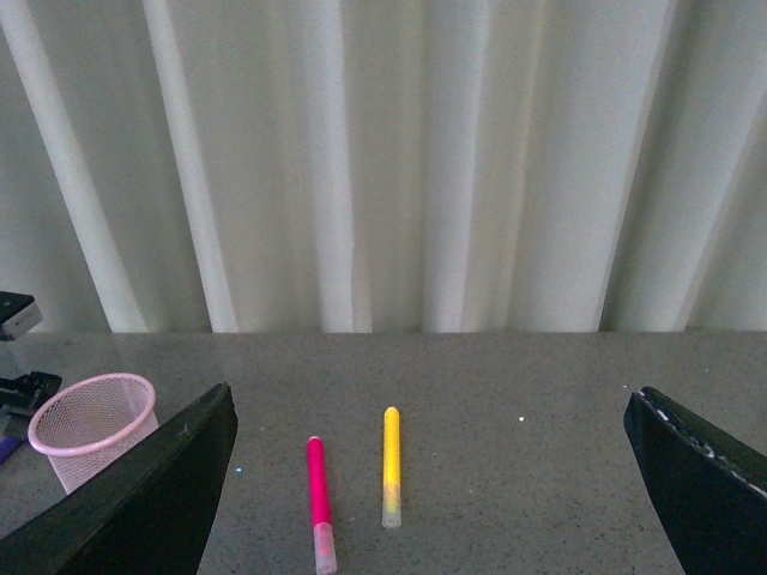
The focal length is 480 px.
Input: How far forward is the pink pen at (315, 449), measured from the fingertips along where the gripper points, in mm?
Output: About 238 mm along the axis.
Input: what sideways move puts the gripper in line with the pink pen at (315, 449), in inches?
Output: Looks like 2.9 in to the left.
